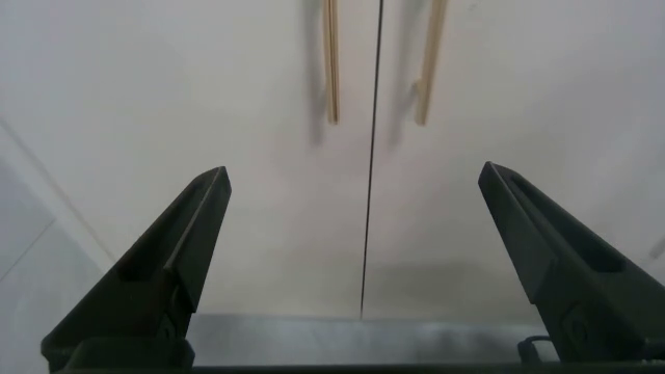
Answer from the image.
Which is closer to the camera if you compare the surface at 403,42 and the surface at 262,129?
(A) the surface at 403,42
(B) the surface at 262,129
A
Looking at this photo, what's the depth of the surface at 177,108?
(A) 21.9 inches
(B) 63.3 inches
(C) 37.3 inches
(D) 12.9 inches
D
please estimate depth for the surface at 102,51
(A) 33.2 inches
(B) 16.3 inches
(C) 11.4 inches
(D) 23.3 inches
C
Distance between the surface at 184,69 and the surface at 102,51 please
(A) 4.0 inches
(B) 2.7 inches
B
